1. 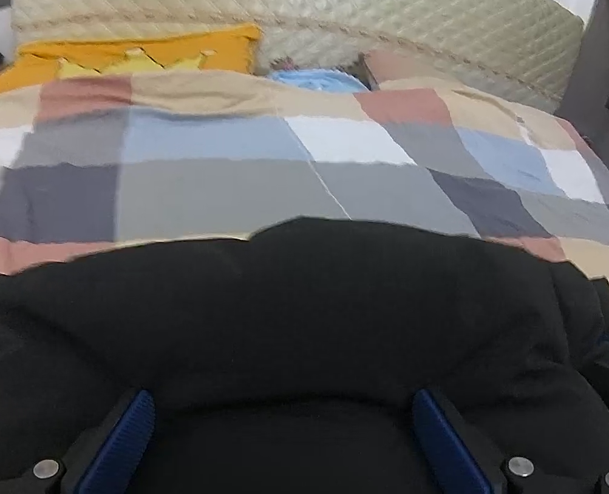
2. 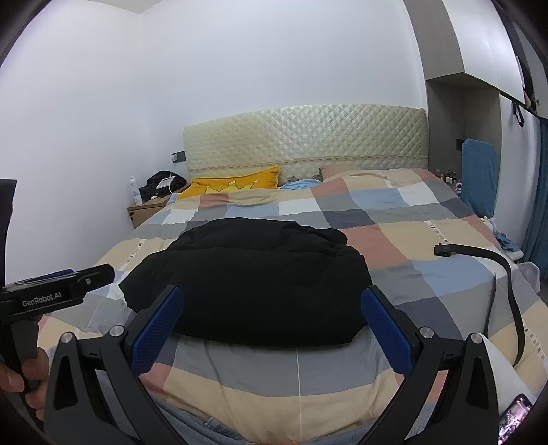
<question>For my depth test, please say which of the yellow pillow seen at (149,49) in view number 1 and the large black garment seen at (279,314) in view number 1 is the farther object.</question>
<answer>Probably the yellow pillow.</answer>
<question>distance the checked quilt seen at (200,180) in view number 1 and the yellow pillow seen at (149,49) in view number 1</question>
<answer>That's roughly 0.475 m.</answer>
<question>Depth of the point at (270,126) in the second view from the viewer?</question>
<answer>It's about 1.275 m away.</answer>
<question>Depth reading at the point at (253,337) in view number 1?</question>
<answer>Estimated at 0.113 m.</answer>
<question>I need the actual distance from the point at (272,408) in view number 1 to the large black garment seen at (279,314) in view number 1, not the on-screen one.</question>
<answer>0.031 m or so.</answer>
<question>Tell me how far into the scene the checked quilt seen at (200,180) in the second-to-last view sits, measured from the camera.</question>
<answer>Estimated at 0.443 m.</answer>
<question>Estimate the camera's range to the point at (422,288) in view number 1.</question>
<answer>Depth: 0.125 m.</answer>
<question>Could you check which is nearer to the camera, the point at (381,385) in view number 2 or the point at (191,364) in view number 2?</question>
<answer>The point at (381,385) in view number 2 is closer.</answer>
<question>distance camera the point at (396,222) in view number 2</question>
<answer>About 0.733 m.</answer>
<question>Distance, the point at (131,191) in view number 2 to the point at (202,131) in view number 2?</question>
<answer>About 0.760 m.</answer>
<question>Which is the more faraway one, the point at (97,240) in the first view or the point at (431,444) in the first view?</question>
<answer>the point at (97,240) in the first view</answer>
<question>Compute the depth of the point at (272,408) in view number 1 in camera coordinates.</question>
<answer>It's roughly 0.114 m from the lens.</answer>
